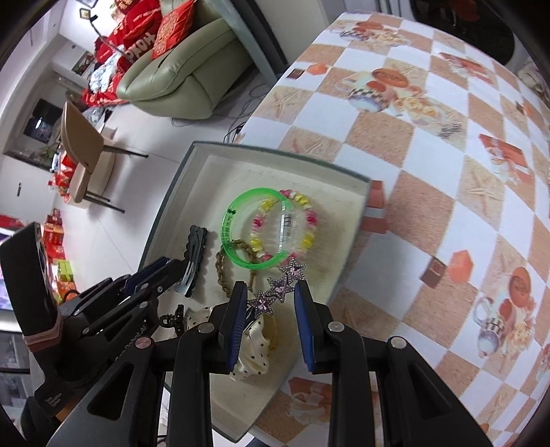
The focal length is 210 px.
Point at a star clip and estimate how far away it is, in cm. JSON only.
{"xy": [281, 286], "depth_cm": 13.1}
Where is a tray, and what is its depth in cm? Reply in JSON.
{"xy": [215, 173], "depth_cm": 25.2}
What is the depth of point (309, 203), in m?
0.194
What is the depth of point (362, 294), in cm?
17.0
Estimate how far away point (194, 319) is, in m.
0.208
